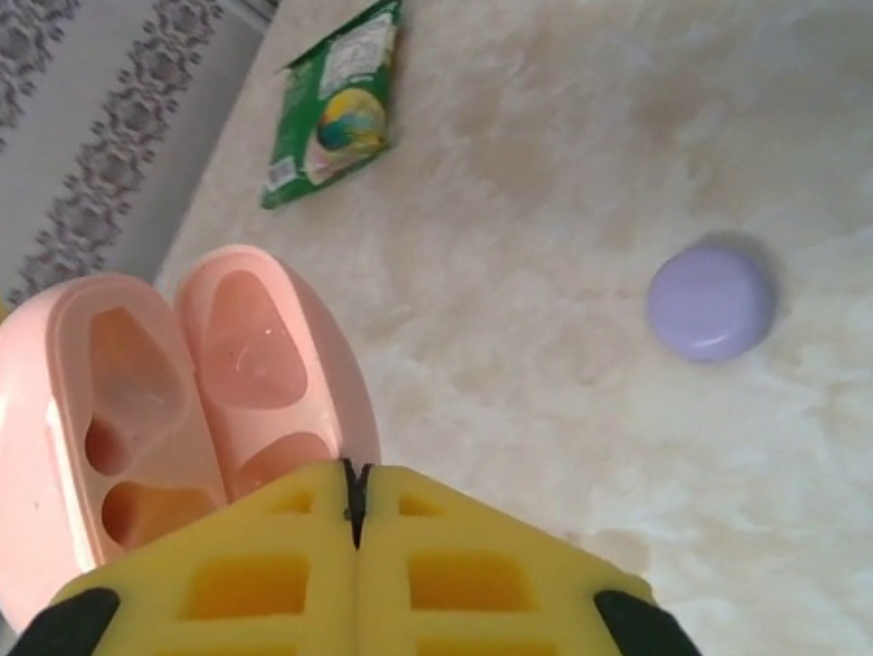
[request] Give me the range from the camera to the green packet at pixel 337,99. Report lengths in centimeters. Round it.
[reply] 57 centimeters.
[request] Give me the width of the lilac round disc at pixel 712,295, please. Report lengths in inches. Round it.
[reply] 2 inches.
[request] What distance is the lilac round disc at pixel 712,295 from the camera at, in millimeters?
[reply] 301 millimeters.
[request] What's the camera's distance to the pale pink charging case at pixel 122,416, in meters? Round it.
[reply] 0.09 meters.
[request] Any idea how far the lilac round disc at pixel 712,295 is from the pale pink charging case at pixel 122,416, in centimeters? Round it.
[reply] 27 centimeters.
